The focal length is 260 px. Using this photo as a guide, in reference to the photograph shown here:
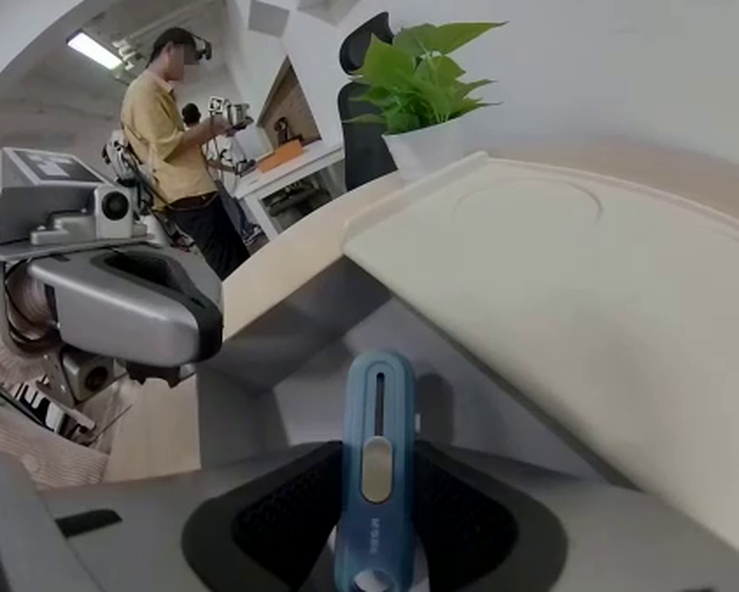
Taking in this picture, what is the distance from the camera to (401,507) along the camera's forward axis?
3.47 inches

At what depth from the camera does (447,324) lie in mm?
98

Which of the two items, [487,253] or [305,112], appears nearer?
[487,253]

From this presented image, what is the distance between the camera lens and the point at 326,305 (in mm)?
184

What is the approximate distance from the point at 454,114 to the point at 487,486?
0.353 metres

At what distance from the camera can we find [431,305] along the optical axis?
0.106 metres

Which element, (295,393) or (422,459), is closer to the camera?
(422,459)

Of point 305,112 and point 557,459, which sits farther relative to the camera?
point 305,112

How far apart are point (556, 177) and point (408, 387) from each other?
162 millimetres

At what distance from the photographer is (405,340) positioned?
0.576 feet

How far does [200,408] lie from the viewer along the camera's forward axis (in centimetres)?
12.2

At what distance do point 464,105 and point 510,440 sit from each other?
0.339m

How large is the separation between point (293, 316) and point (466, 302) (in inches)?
4.61

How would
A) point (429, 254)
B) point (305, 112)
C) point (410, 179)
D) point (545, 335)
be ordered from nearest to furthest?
1. point (545, 335)
2. point (429, 254)
3. point (410, 179)
4. point (305, 112)

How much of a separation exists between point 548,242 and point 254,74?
393.3 cm

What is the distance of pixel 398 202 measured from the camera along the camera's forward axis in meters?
0.173

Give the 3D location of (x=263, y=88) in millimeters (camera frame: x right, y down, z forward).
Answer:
(-1295, -2534, 2633)

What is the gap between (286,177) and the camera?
3.663 feet

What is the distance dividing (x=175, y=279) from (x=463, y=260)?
0.139m

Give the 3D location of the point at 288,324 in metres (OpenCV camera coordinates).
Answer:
(-0.056, 0.020, 0.175)

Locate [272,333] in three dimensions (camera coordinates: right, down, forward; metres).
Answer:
(-0.066, 0.025, 0.171)

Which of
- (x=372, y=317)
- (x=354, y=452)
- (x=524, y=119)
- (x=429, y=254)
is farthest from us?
(x=524, y=119)

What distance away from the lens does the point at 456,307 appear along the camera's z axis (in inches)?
3.95
